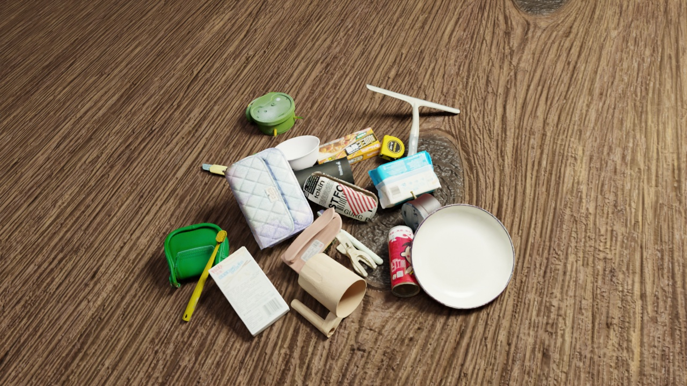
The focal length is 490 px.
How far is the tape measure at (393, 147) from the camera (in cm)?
115.6
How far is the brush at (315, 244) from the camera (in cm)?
99.3
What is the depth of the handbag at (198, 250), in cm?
102.4
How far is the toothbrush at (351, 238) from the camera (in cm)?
102.9
